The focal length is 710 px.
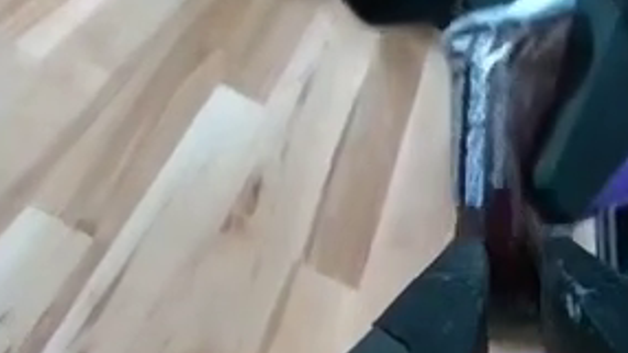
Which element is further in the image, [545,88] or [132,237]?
[132,237]

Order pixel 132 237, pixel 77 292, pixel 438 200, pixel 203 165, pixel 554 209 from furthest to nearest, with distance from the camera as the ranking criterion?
pixel 438 200 > pixel 203 165 > pixel 132 237 > pixel 77 292 > pixel 554 209

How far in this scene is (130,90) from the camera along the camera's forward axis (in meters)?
0.454

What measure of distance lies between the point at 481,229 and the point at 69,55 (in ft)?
1.272

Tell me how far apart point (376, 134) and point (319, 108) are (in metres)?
0.046

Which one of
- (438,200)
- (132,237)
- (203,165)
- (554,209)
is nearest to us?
(554,209)

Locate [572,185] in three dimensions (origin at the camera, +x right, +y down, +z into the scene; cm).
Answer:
(4.4, 0.2, 11.7)

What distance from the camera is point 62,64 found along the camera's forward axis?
1.463 feet

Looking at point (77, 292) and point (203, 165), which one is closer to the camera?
point (77, 292)

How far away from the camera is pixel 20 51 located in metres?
0.439

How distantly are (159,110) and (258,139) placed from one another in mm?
62

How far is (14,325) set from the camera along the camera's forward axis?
34.6cm

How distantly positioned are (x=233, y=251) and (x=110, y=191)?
2.82 inches

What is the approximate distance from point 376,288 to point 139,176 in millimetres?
151

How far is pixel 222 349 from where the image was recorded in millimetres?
377

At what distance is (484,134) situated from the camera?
11.6 centimetres

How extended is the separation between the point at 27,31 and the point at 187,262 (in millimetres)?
171

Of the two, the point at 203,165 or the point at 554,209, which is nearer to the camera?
the point at 554,209

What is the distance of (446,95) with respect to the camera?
589mm

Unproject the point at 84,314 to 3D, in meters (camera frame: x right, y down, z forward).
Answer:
(-0.105, 0.064, 0.362)

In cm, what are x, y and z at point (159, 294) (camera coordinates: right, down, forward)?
(-7.5, 5.9, 38.2)

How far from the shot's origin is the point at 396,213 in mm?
485

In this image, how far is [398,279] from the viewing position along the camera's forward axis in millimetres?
451
